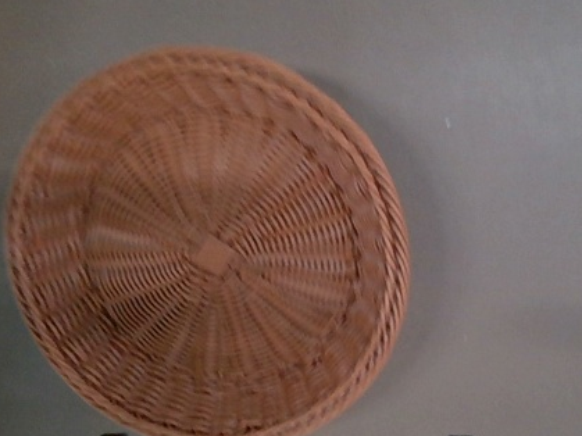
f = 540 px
depth at the surface at x=313, y=250 (inches):
16.2
depth at the surface at x=14, y=383 (inches):
19.3
depth at the surface at x=228, y=408 (inches):
16.8
